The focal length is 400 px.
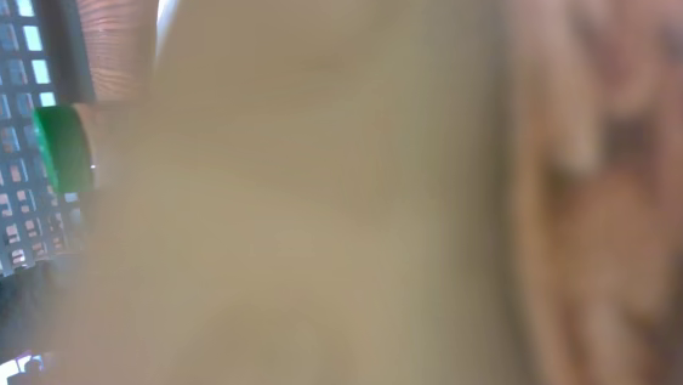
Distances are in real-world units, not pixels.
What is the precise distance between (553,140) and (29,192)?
0.545 meters

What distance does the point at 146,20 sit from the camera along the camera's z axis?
0.965 feet

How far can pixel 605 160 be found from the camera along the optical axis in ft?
0.319

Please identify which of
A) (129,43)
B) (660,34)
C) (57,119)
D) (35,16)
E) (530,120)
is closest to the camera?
(660,34)

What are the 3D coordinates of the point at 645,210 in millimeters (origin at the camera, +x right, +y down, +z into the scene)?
(71, 4, 93)

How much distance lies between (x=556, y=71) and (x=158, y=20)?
0.898 ft

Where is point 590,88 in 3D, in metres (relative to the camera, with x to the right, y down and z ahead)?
(0.060, -0.025, 0.096)

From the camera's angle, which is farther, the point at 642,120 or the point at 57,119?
the point at 57,119

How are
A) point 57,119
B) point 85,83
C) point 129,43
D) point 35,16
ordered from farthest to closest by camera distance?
point 85,83 > point 35,16 > point 129,43 > point 57,119

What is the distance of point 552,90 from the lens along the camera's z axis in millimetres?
102

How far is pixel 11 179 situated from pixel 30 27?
0.175 m

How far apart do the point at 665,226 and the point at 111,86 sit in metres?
0.465

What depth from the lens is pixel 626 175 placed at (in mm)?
95

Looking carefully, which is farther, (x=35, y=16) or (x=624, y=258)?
(x=35, y=16)

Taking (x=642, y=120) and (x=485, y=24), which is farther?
(x=485, y=24)

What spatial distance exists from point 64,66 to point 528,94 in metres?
0.548

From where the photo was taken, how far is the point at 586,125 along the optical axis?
3.88 inches

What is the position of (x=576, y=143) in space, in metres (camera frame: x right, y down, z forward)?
(0.059, -0.012, 0.101)

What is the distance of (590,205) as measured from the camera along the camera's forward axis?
10.2 cm

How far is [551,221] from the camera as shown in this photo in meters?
0.110

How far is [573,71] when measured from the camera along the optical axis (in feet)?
0.322

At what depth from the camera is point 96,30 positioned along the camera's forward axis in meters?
0.405

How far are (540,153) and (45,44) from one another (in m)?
0.553
